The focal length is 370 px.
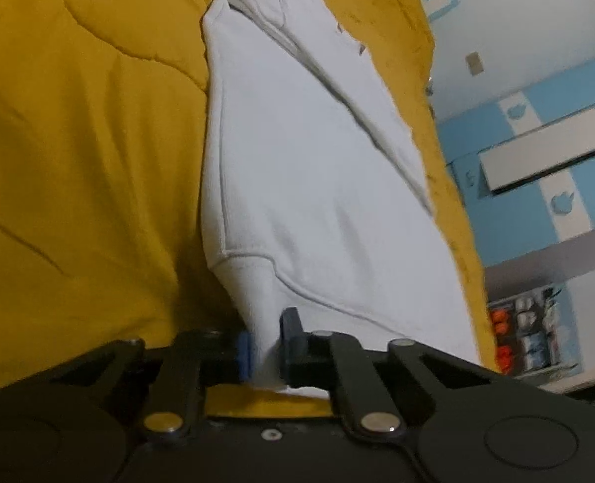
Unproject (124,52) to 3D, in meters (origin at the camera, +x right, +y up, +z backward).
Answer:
(-0.074, 0.081, -0.131)

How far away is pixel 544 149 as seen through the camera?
1.794 meters

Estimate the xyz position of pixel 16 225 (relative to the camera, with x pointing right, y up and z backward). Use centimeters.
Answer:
(-8.7, 0.4, -9.0)

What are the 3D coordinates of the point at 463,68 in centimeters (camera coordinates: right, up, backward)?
(110.9, 111.6, -206.8)

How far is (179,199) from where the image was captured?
14.1cm

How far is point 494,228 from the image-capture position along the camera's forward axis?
1.840 meters

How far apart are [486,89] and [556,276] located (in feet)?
4.353

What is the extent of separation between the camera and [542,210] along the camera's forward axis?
1.681 metres

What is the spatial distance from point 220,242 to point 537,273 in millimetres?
2233

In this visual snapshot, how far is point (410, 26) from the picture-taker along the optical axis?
1500 millimetres

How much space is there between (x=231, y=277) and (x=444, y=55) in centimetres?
240.9

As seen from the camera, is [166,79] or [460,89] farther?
[460,89]

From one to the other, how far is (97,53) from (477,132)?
2534 millimetres

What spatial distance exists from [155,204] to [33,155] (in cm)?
5.1

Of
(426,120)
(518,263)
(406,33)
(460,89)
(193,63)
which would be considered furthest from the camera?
(460,89)

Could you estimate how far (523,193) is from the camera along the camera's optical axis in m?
1.792

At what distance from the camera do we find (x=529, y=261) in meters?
1.735

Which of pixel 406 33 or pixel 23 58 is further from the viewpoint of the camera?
pixel 406 33

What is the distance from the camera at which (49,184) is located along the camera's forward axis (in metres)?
0.099

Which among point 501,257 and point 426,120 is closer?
point 426,120

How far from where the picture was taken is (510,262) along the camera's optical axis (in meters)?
1.751

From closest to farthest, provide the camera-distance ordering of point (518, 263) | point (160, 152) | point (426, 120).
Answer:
point (160, 152)
point (426, 120)
point (518, 263)

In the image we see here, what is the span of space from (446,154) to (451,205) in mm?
1615
